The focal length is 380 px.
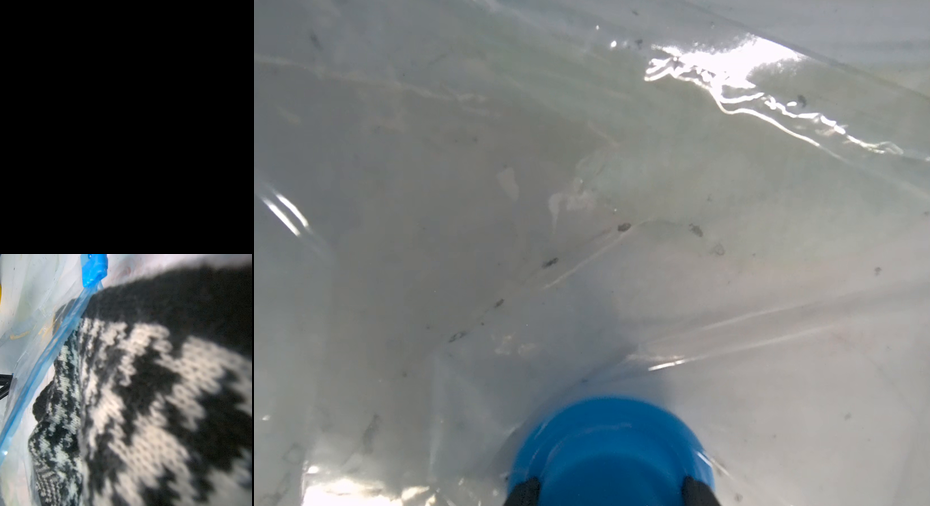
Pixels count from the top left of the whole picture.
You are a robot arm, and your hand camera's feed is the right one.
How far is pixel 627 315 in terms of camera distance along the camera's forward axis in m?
0.106

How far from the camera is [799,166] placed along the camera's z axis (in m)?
0.108

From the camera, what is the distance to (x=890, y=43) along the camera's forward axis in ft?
0.357

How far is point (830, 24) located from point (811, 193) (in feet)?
0.151

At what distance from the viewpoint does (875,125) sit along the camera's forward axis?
11.0 centimetres

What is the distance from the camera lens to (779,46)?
0.345 ft

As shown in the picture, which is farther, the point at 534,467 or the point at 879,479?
the point at 879,479

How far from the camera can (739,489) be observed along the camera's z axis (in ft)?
0.373

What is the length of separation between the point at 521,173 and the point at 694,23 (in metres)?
0.061

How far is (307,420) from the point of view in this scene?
0.328 ft

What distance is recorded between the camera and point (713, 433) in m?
0.112

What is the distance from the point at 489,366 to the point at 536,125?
0.061m

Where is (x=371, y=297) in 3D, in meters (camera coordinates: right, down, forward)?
(-0.056, 0.011, 0.099)

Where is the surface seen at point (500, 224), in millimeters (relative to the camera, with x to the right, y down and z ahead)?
(-24, -7, 101)

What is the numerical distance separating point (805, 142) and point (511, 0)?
8.8cm
